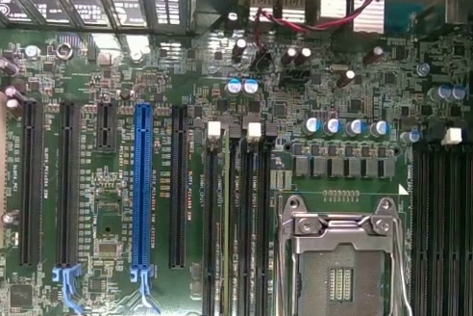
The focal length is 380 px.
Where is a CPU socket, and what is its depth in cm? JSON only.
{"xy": [343, 306], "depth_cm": 22.2}
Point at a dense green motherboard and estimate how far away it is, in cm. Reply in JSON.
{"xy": [176, 73], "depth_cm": 22.0}
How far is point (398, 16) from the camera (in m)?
0.220
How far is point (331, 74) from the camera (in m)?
0.225
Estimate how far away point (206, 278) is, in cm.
21.9
